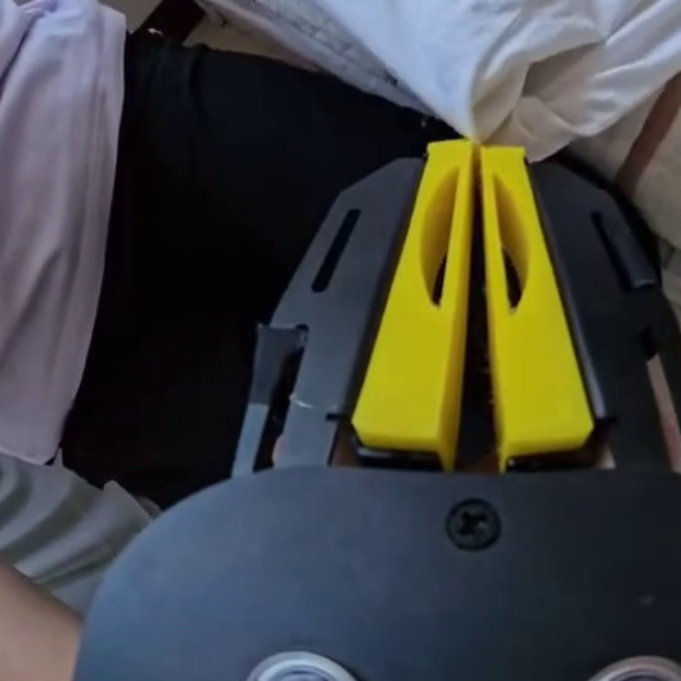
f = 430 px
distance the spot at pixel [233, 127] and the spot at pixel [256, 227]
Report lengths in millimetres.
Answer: 70
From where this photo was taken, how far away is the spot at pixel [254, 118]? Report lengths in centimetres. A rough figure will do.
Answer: 26
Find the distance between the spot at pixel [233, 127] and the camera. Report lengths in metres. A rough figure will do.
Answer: 0.27
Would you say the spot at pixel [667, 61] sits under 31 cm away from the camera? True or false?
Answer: true
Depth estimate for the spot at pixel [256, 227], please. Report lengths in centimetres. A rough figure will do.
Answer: 28
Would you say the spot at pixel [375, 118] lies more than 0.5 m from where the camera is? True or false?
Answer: false
